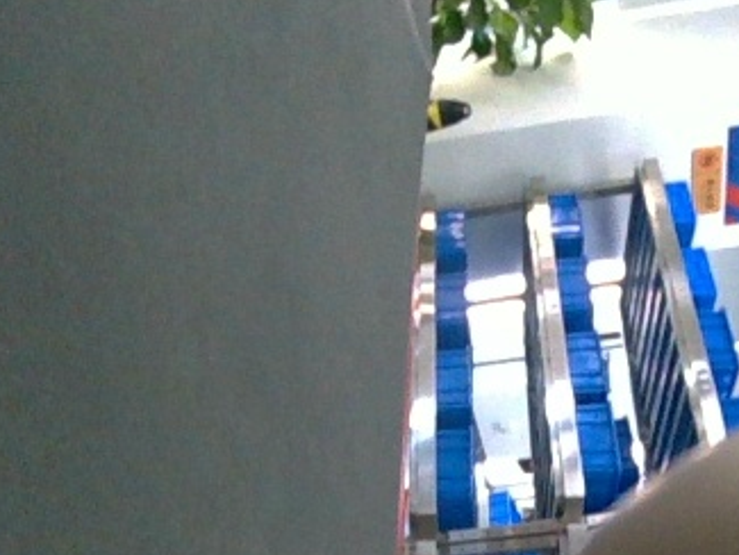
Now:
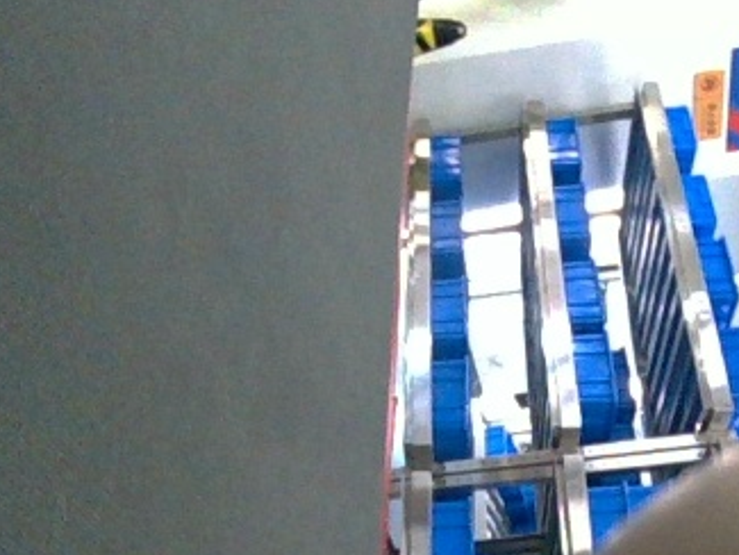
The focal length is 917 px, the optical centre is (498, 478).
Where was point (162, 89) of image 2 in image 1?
[196, 230]
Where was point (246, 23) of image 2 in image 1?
[271, 153]
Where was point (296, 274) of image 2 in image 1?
[314, 383]
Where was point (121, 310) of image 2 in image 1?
[157, 446]
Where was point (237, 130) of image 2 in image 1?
[262, 255]
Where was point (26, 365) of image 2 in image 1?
[72, 513]
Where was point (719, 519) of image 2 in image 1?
on the gripper
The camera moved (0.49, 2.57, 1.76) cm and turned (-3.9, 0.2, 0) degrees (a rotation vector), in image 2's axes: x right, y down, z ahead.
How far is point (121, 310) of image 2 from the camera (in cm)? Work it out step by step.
Same point in image 1: (157, 446)
Lens distortion: small
With the camera's turn undone = (157, 446) rotated by (3.9, -0.2, 0) degrees = (152, 383)
Shift in y = 383 - 310 = 73 px
Pixels from centre = 383 - 478 = -95 px
Depth = (focal length * move down - pixels from centre * move ahead) / shift = (917 * 2.57 - (-95) * 1.76) / 73 = (2356.69 - (-167.2)) / 73 = 2523.89 / 73 = 34.6 cm
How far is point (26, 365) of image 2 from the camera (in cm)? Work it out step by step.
Same point in image 1: (72, 513)
Lens distortion: small
With the camera's turn undone = (72, 513) rotated by (3.9, -0.2, 0) degrees = (68, 451)
Shift in y = 451 - 365 = 86 px
Pixels from centre = 451 - 478 = -27 px
Depth = (focal length * move down - pixels from centre * move ahead) / shift = (917 * 2.57 - (-27) * 1.76) / 86 = (2356.69 - (-47.52)) / 86 = 2404.21 / 86 = 28.0 cm
